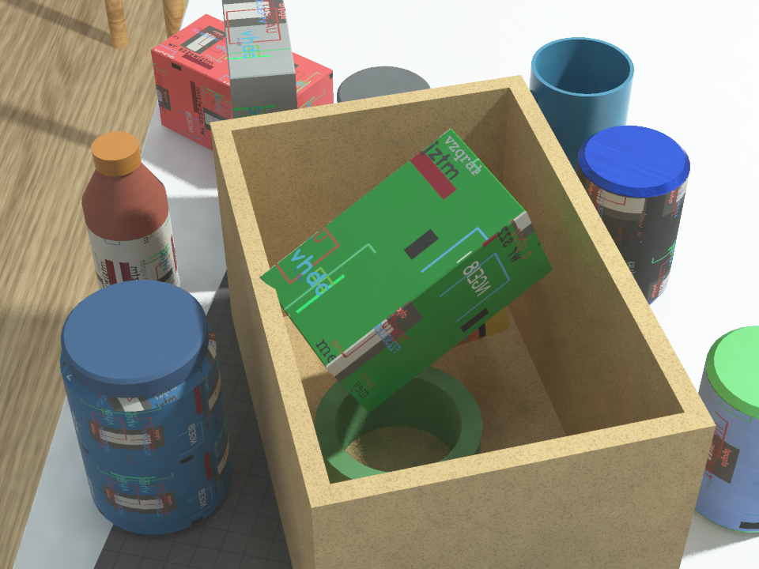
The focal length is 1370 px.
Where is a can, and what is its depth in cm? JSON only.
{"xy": [637, 197], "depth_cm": 88.5}
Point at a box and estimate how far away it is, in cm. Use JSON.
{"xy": [409, 270], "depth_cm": 71.3}
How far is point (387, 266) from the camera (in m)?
0.718
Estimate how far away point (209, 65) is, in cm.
104.6
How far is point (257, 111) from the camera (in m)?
0.873
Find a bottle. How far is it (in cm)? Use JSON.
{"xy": [127, 216], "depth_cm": 88.2}
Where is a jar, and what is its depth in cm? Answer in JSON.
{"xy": [147, 405], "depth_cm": 74.0}
